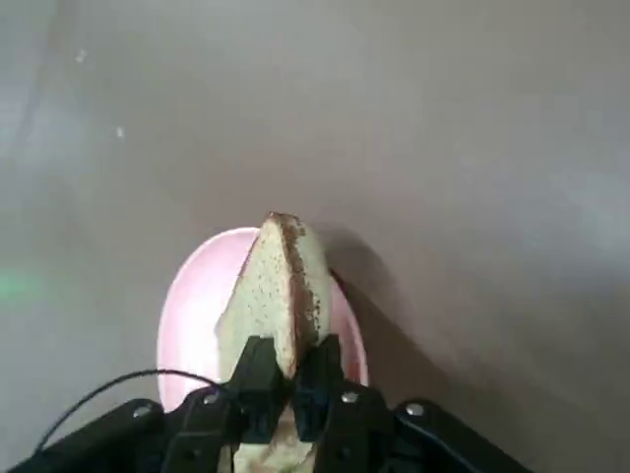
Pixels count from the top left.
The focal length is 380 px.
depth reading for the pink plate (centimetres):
32
